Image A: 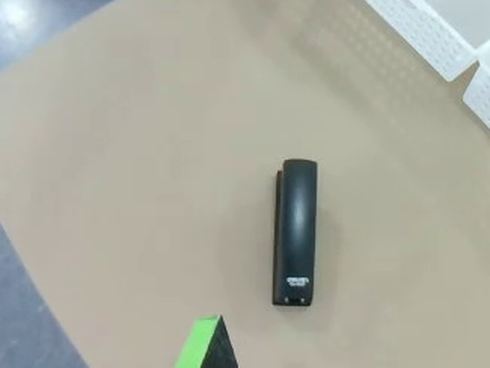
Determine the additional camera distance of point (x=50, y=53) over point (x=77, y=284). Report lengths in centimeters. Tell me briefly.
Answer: My estimate is 7.7 centimeters.
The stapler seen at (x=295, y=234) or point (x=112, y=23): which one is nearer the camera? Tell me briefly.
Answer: That would be the stapler seen at (x=295, y=234).
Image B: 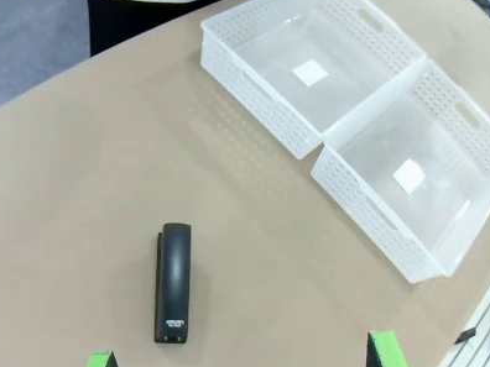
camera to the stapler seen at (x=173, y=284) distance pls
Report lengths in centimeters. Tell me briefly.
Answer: Roughly 40.9 centimeters.
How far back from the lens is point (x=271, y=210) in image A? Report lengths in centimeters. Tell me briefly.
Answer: 48.0 centimeters or so.
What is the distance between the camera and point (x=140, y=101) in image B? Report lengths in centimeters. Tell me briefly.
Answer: Approximately 55.9 centimeters.
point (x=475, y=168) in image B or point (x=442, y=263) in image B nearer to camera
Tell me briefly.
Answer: Looks like point (x=442, y=263) in image B.
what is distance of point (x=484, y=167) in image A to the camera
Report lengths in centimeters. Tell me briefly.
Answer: Looks like 50.2 centimeters.
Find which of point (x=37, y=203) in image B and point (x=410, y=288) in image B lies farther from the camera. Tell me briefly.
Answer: That would be point (x=410, y=288) in image B.
